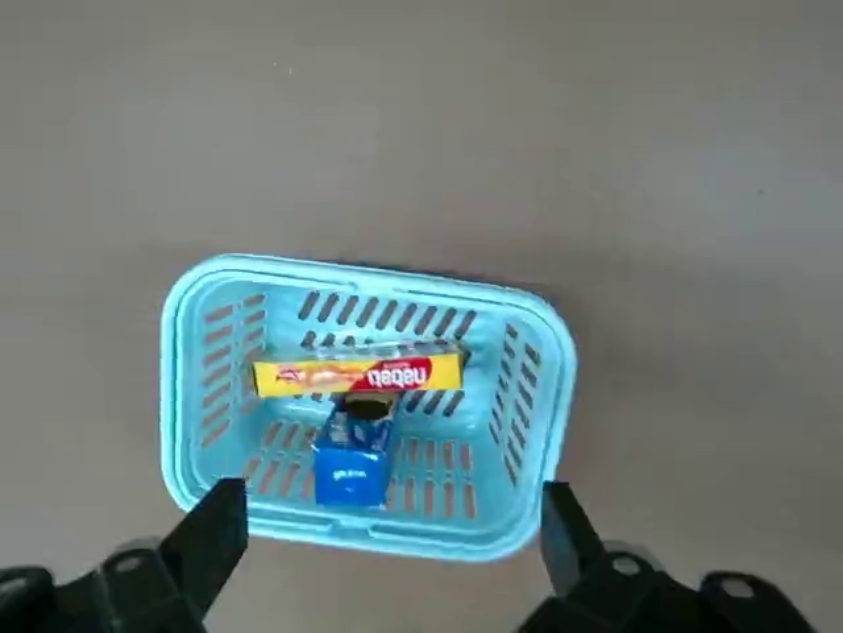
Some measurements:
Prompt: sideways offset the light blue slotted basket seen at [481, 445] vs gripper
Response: Roughly 6.5 cm to the right.

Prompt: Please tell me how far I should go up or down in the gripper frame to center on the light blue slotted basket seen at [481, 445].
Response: It's 13.6 cm down in the gripper's frame.

